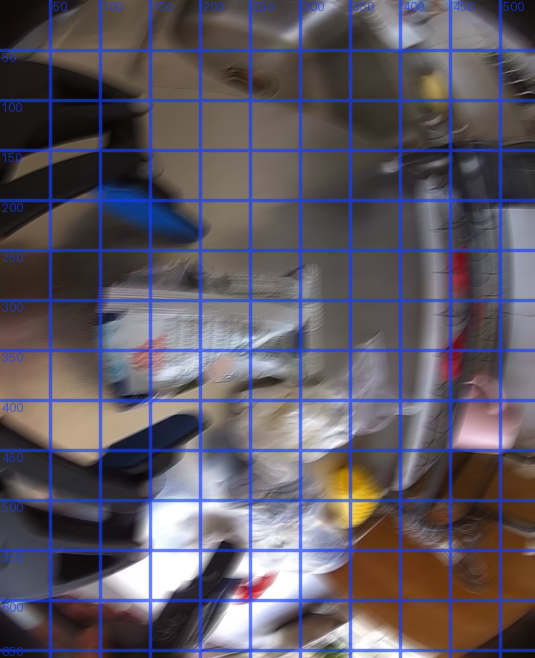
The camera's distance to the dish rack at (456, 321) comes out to 0.207 meters.
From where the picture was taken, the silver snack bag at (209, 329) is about 0.097 meters away.
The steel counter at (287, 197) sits 0.145 meters from the camera.
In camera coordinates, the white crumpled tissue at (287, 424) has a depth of 0.132 meters.
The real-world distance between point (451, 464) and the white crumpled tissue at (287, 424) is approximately 0.402 meters.
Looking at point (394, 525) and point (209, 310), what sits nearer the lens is point (209, 310).
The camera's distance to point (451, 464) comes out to 0.311 meters.
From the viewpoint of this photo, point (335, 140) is 0.157 meters away.
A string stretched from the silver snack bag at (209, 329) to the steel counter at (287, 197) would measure 0.102 meters.
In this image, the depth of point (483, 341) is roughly 0.299 meters.
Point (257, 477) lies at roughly 0.128 meters from the camera.
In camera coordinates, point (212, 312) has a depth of 0.097 meters.
